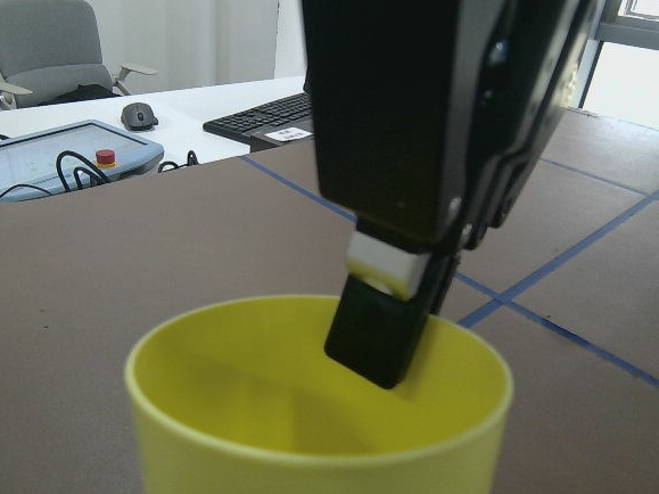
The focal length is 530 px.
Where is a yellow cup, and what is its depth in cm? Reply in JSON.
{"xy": [245, 412], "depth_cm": 16.0}
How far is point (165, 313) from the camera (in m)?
0.418
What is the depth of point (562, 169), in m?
0.788
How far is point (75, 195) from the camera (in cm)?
58.1
